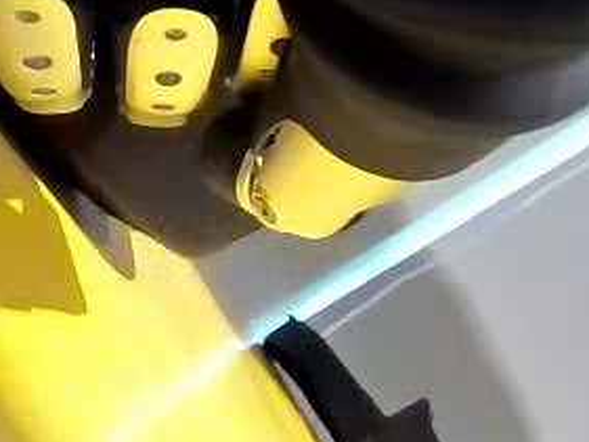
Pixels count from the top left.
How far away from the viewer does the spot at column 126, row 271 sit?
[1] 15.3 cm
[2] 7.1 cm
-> [1]
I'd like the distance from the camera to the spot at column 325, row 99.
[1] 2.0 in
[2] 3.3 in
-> [2]
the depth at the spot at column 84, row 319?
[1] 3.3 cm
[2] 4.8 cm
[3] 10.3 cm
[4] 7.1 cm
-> [3]
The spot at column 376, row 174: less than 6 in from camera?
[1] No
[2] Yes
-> [2]
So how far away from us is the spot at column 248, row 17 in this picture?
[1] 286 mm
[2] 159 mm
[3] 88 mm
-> [3]
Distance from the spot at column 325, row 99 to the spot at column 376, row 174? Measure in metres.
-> 0.018 m
